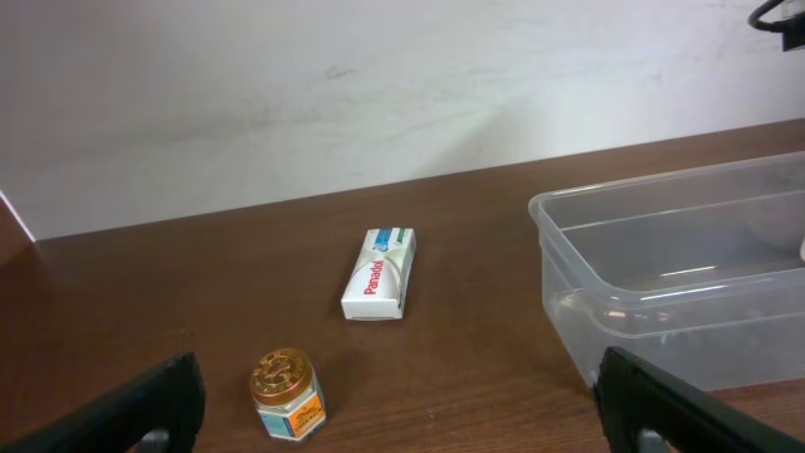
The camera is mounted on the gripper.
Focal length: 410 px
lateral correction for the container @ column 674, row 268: Right by 234 mm.
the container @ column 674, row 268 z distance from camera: 349 mm.
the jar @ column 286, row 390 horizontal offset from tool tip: Left by 71 mm.
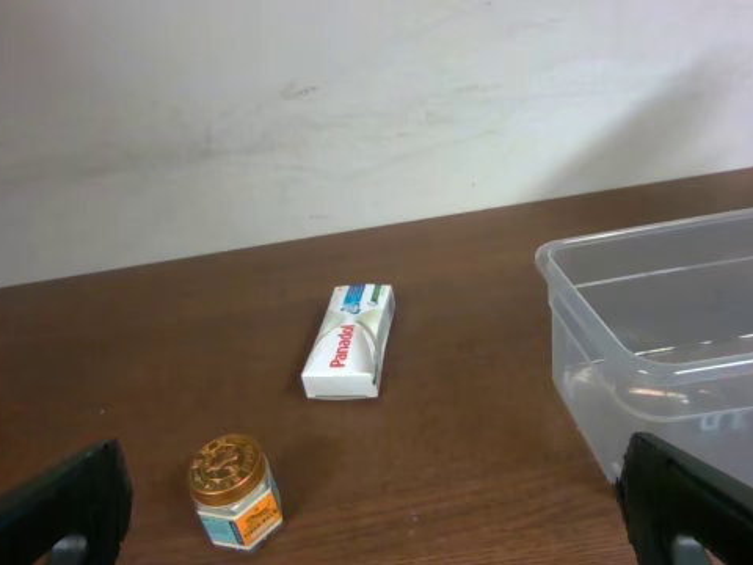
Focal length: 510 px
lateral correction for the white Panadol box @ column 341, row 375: Left by 26 mm.
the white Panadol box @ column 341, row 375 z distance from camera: 350 mm.
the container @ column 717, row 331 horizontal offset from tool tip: Right by 233 mm.
